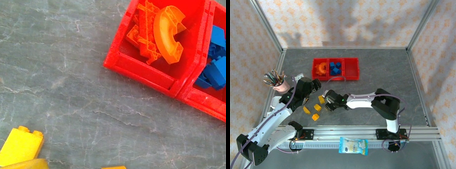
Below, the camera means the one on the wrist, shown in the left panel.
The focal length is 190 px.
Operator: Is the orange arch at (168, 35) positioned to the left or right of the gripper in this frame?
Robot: Should be right.
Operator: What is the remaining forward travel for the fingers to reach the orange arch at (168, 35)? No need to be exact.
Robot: The orange arch at (168, 35): 24 cm.
